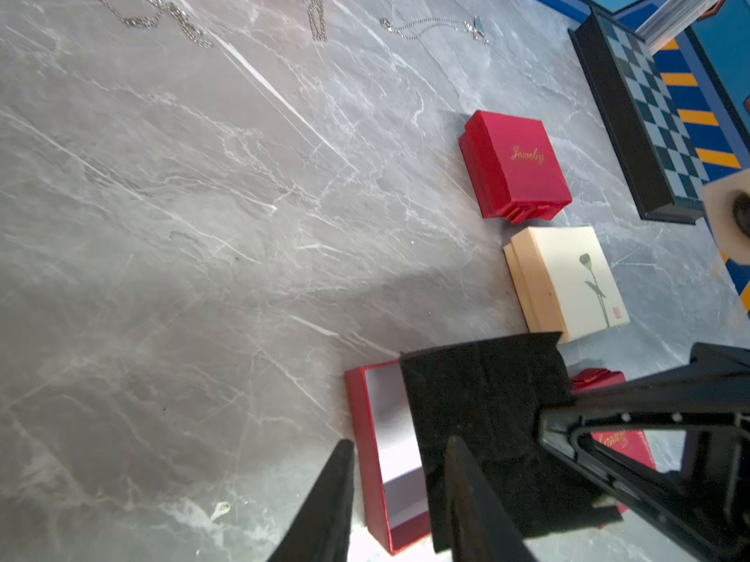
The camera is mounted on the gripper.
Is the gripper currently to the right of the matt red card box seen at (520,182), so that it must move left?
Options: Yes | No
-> No
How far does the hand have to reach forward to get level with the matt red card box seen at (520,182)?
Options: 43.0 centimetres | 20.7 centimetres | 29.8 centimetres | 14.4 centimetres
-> 20.7 centimetres
